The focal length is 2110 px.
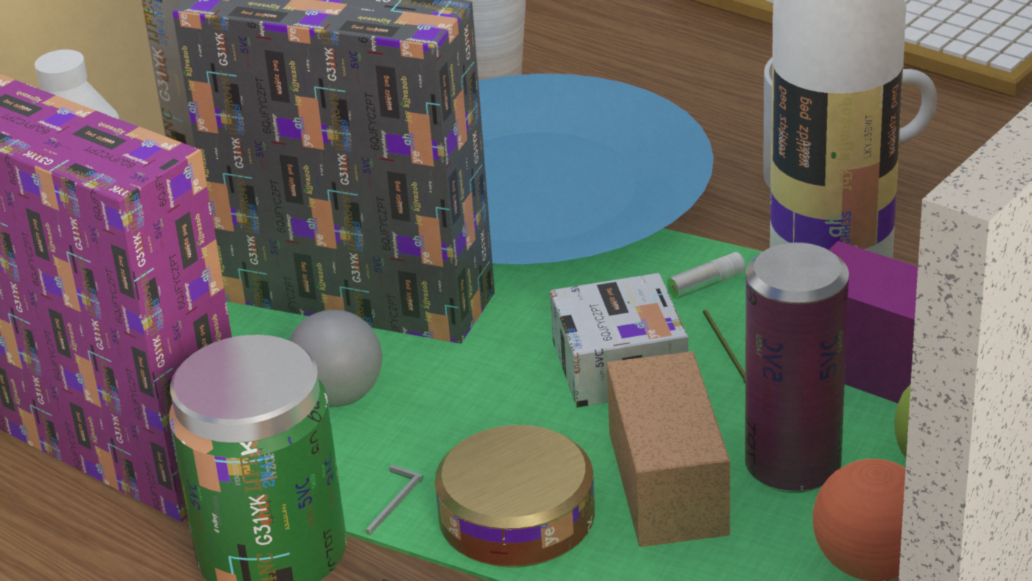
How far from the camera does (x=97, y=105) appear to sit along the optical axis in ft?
4.309

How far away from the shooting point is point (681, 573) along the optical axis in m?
1.101

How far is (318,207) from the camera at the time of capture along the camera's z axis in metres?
1.260

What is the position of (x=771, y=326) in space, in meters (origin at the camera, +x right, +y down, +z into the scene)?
(0.132, 0.018, 1.086)

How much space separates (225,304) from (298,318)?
18.5 cm

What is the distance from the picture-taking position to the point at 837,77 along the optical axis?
1199 mm

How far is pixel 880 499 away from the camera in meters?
1.052

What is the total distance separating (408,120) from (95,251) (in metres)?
0.212

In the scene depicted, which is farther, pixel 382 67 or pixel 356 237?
pixel 356 237

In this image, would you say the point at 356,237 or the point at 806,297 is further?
the point at 356,237

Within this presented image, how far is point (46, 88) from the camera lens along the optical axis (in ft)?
4.258

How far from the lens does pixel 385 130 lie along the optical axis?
1.209 meters

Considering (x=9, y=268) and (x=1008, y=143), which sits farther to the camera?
(x=9, y=268)

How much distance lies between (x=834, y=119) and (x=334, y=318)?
0.310 metres

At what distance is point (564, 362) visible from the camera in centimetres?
124.1

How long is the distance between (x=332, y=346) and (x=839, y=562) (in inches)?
12.51

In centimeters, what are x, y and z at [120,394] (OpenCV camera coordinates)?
(-21.2, 5.6, 113.0)
